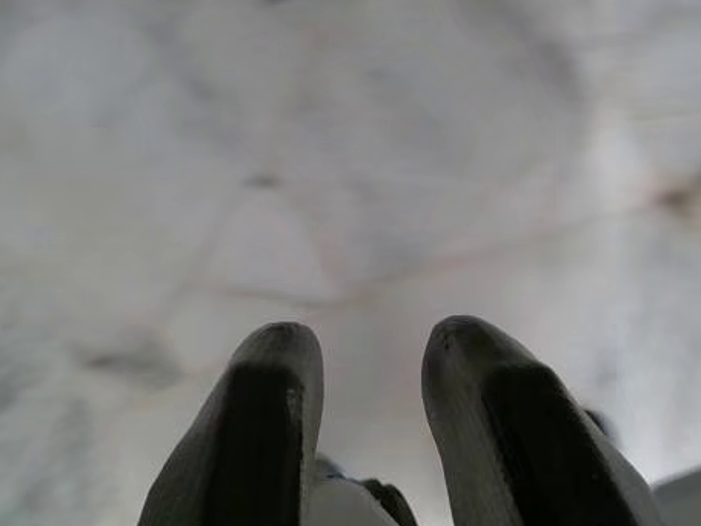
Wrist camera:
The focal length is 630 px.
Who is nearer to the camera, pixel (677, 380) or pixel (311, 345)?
Pixel (311, 345)
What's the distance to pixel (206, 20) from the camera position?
Around 0.83 m
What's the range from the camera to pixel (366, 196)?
Around 0.79 m
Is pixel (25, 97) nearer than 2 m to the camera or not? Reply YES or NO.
YES
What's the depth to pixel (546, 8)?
Around 0.86 m
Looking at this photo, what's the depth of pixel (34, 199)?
Around 0.79 m
